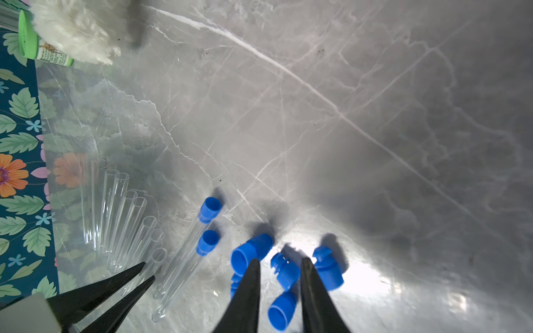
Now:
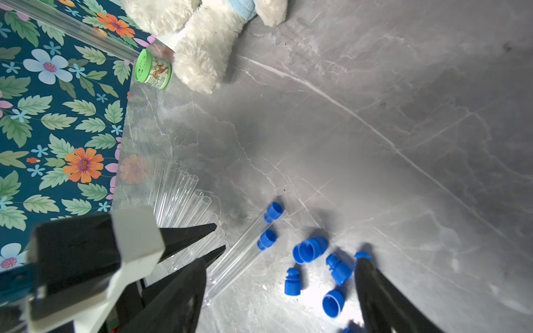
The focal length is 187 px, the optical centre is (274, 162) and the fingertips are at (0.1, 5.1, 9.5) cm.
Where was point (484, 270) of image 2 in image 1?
[445, 257]
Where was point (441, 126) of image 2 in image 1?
[393, 74]
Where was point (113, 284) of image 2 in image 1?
out of view
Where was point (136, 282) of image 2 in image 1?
out of view
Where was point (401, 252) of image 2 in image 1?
[354, 244]
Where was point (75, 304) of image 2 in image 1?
out of view
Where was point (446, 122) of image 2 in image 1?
[399, 67]
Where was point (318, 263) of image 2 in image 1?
[263, 265]
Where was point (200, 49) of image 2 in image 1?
out of view
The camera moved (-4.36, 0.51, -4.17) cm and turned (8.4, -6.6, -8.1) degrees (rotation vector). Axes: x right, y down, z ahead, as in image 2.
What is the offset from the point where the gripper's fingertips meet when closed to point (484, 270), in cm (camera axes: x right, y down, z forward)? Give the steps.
Match in image 1: (445, 257)
Lens distortion: small
Without the rotation = (445, 257) rotated by (-8.4, 6.6, 8.1) degrees = (491, 342)
Shift in y = 342 - 270 = 72 px
Pixels from centre = 342 - 162 = 180 px
Depth = (focal length × move down - pixels from centre × move ahead) / shift = (187 × 0.51 - 180 × (-4.17)) / 72 = (95.37 - (-750.6)) / 72 = 845.97 / 72 = 11.7 cm
Right of the camera ≈ 13.1 cm
Down from the camera ≈ 6.3 cm
From the fingertips = (right, down, depth) - fingertips = (13.1, 6.3, 11.7) - (0.1, 5.1, 9.5) = (13.0, 1.2, 2.2) cm
Would the fingertips close on that exact spot? no
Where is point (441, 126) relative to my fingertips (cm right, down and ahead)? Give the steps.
Match in image 1: (393, 74)
Lens distortion: small
Without the rotation = (393, 74) rotated by (-8.4, 6.6, 8.1) degrees = (428, 119)
Shift in x = 428 - 441 = -13 px
Pixels from centre = 428 - 274 = 154 px
Depth = (focal length × move right - pixels from centre × move ahead) / shift = (187 × (-4.36) - 154 × (-4.17)) / (-13) = (-815.32 - (-642.18)) / (-13) = -173.14 / (-13) = 13.3 cm
Right of the camera ≈ 11.8 cm
Down from the camera ≈ -2.3 cm
From the fingertips = (right, down, depth) - fingertips = (11.8, -2.3, 13.3) - (0.1, 5.1, 9.5) = (11.7, -7.4, 3.8) cm
Would the fingertips close on that exact spot? no
